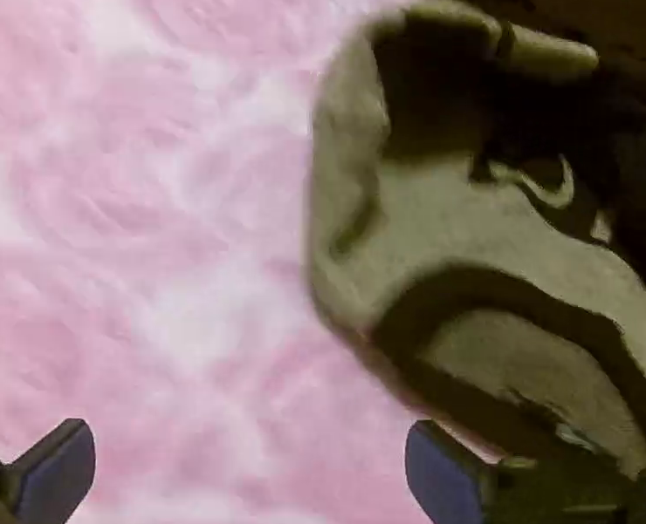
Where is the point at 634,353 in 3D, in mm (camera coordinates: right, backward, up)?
(134, -258, -38)

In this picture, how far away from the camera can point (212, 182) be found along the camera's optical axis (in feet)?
0.979

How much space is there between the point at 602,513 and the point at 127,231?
0.792 ft

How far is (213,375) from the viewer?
9.99 inches

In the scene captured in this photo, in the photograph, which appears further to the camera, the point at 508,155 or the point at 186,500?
the point at 508,155

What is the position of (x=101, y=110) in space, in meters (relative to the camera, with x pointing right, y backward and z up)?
(-0.112, -0.319, 0.079)

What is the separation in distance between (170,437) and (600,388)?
0.174m

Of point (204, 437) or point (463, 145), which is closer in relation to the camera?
point (204, 437)

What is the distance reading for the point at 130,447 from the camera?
0.238 meters

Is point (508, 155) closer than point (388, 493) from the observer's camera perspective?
No

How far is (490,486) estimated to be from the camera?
9.6 centimetres

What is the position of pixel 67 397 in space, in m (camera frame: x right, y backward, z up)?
(-0.102, -0.245, -0.054)

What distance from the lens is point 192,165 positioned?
30.2 centimetres

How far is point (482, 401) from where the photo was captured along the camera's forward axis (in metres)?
0.249

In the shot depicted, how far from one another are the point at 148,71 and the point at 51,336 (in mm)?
155

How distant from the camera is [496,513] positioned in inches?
3.43

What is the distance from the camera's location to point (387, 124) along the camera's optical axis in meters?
0.303

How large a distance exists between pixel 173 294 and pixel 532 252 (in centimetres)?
15.7

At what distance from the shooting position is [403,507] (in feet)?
0.765

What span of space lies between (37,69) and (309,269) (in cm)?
19.8

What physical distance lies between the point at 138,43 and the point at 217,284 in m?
0.161
